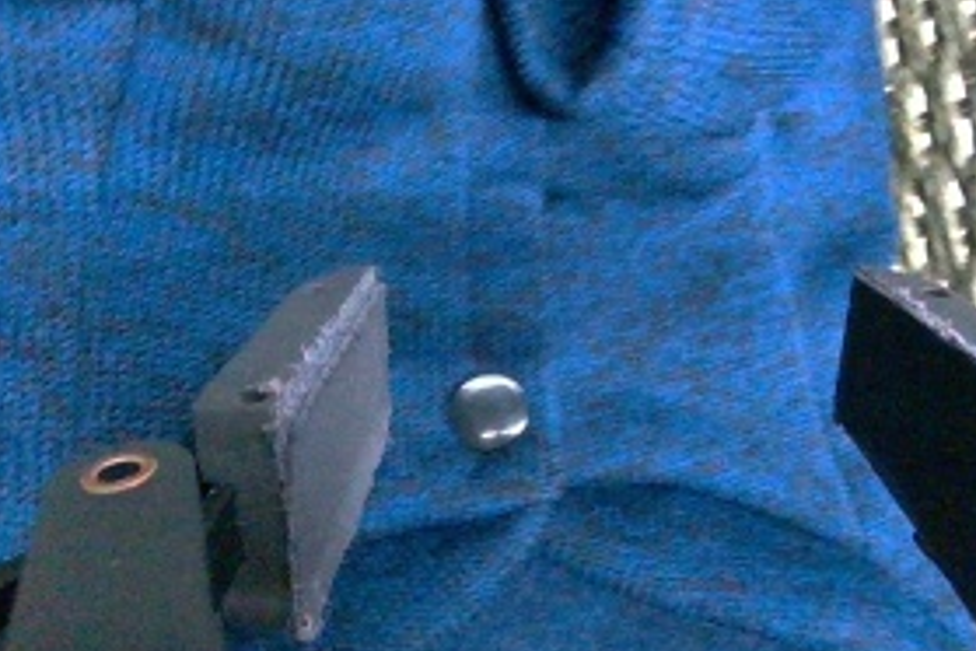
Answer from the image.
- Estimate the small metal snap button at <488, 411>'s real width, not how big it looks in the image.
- 1.2 cm
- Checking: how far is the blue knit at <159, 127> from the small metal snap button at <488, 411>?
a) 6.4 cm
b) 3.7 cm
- a)
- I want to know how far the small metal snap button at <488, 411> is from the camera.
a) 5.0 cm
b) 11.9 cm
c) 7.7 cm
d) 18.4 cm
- b)
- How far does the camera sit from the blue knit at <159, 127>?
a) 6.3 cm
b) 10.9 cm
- b)
